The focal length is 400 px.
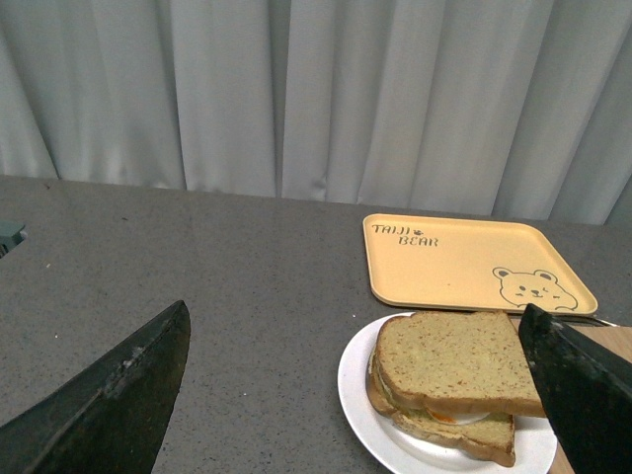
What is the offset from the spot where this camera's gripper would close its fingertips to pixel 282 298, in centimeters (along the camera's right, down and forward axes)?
(-5.3, 5.4, 41.2)

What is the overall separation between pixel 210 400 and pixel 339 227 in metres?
0.373

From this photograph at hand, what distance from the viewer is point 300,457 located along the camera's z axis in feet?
1.117

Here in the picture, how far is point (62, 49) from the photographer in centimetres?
63.6

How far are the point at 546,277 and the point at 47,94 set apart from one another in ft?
2.878

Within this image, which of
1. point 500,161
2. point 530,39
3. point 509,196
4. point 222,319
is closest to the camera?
point 222,319

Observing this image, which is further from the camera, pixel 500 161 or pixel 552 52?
pixel 500 161

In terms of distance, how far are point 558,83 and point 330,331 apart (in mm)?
535

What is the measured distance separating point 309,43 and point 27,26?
1.474ft

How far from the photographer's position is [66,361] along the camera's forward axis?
0.410 m

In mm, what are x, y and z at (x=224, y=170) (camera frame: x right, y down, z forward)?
(-168, -134, 729)

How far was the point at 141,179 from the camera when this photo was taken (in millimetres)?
753

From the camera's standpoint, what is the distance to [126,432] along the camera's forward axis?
0.235 ft

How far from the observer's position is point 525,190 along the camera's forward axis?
28.36 inches

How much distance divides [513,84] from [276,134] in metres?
0.389

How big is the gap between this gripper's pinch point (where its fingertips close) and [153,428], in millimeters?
53

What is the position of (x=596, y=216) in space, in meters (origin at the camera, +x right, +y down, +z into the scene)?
(0.535, -0.050, 0.742)

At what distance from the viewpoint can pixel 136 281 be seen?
20.66 inches

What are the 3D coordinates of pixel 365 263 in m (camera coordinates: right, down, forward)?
(0.075, 0.030, 0.593)

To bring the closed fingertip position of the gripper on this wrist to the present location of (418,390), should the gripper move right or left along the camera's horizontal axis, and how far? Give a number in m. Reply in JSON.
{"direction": "right", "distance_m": 0.075}

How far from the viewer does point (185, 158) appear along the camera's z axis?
2.373 feet

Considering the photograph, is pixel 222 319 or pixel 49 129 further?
pixel 49 129

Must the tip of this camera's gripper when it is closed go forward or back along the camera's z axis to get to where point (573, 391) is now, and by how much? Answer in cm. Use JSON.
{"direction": "back", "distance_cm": 2.2}

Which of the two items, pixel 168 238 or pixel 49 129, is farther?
pixel 49 129

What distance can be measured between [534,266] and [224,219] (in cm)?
50.7

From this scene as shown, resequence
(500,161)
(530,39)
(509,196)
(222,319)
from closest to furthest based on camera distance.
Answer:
(222,319) → (530,39) → (500,161) → (509,196)

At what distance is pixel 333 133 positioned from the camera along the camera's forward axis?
67.9cm
